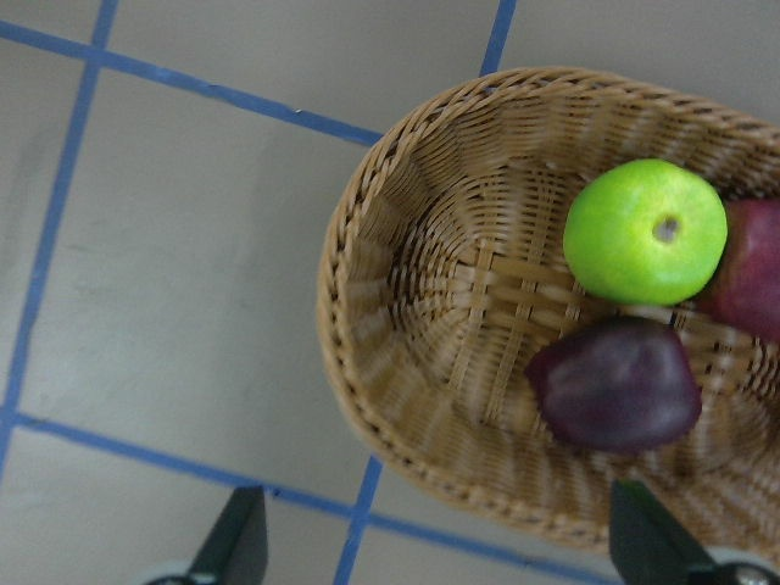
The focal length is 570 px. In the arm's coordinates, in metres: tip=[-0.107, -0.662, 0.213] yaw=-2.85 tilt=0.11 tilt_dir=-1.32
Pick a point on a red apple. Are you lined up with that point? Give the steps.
Red apple: at (740, 297)
Going straight down, the gripper lands at: (412, 387)
Error right in the image ≈ 0.167 m
Error up in the image ≈ 0.051 m
Image right, in the arm's axes = (cos(yaw), sin(yaw)) = (cos(-2.85), sin(-2.85)) = (-0.958, -0.287)
Image up, in the arm's axes = (-sin(yaw), cos(yaw)) = (0.287, -0.958)
Move = error right * image right + error up * image up = 0.167 * (-0.958, -0.287) + 0.051 * (0.287, -0.958) = (-0.145, -0.097) m
Target = tip + move = (-0.107, -0.662) + (-0.145, -0.097) = (-0.252, -0.759) m
Length of the move = sqrt((-0.145)^2 + (-0.097)^2) = 0.174 m
Lined up (within 0.02 m)? 0.174 >= 0.02, so no
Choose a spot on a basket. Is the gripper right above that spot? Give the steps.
Basket: at (445, 285)
Going straight down, the gripper lands at: (412, 387)
Error right in the image ≈ 0.021 m
Error up in the image ≈ 0.060 m
Image right, in the arm's axes = (cos(yaw), sin(yaw)) = (cos(-2.85), sin(-2.85)) = (-0.958, -0.287)
Image up, in the arm's axes = (-sin(yaw), cos(yaw)) = (0.287, -0.958)
Move = error right * image right + error up * image up = 0.021 * (-0.958, -0.287) + 0.060 * (0.287, -0.958) = (-0.003, -0.064) m
Target = tip + move = (-0.107, -0.662) + (-0.003, -0.064) = (-0.110, -0.726) m
Length of the move = sqrt((-0.003)^2 + (-0.064)^2) = 0.064 m
Lined up (within 0.02 m)? 0.064 >= 0.02, so no
